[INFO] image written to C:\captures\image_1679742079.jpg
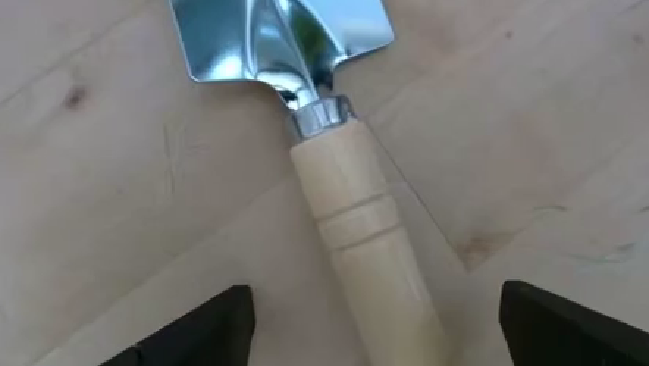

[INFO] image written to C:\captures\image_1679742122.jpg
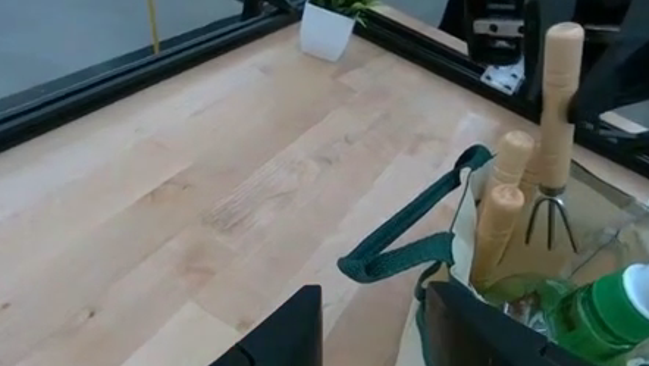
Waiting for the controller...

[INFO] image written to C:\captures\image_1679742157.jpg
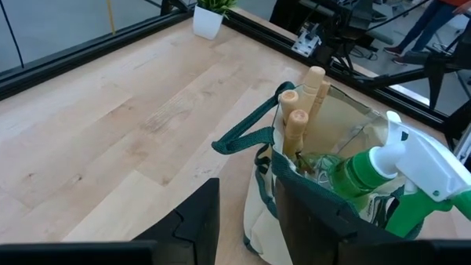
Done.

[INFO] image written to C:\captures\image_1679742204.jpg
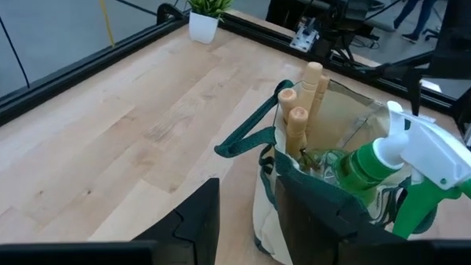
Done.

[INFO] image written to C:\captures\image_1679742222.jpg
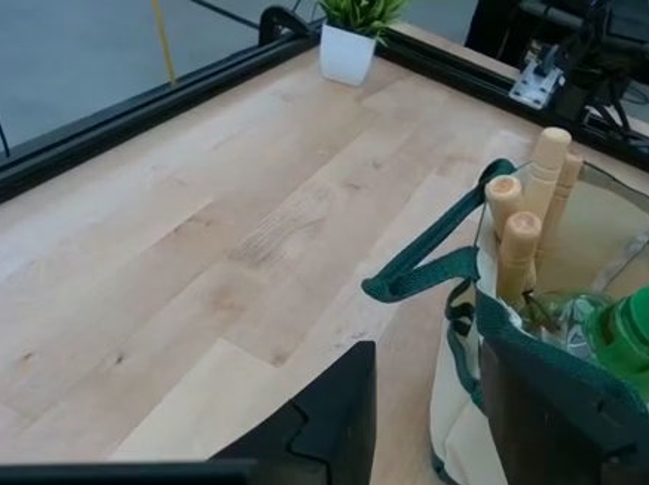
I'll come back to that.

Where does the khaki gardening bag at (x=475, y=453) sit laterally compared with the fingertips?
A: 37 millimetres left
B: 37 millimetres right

B

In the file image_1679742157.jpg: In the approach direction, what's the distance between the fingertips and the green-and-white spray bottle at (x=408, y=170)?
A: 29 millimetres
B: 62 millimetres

B

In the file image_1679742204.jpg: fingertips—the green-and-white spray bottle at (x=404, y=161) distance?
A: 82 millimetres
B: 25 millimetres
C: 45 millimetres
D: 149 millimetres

D

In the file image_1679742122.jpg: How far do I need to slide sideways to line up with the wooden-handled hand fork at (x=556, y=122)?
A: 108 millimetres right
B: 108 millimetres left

A

